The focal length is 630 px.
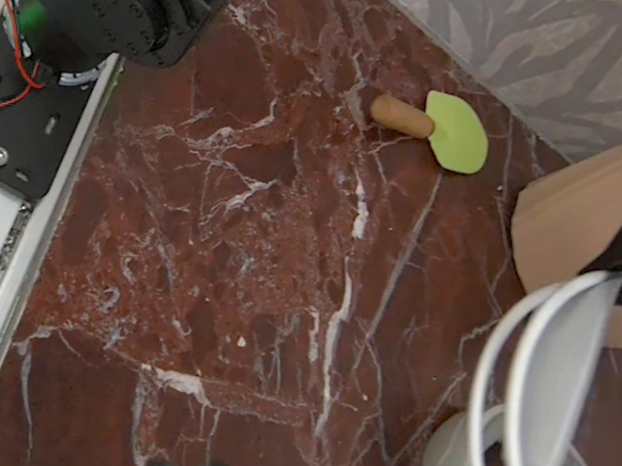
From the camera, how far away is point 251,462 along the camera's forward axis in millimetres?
436

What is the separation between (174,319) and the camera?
0.41 meters

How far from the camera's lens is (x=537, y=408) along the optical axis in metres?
0.33

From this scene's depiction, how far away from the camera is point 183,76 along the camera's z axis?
439 millimetres

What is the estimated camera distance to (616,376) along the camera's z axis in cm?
79.1

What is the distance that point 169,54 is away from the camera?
0.963ft

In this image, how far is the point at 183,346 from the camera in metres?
0.41

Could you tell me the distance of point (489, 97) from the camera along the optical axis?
722 millimetres

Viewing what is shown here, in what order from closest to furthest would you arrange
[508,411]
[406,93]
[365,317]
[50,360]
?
[508,411], [50,360], [365,317], [406,93]

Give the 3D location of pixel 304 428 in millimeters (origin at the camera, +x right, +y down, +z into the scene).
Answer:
(-10, 123, 470)

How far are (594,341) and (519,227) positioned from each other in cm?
36.4

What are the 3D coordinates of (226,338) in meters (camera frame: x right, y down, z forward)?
(-0.060, 0.064, 0.434)

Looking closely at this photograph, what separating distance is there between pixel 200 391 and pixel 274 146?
0.18 metres

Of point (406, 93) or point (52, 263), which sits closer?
point (52, 263)

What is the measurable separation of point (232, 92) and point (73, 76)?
0.461ft

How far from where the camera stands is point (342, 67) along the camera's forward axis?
0.56m

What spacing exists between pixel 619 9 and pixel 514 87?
15.1cm

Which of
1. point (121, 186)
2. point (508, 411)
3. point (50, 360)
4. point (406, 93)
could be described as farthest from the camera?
point (406, 93)

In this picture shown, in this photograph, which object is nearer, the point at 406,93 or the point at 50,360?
the point at 50,360

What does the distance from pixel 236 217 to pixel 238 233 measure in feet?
0.04

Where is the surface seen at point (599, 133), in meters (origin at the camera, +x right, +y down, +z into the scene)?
(0.347, -0.124, 0.877)

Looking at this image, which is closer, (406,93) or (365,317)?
(365,317)

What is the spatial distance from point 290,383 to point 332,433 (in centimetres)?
4.9
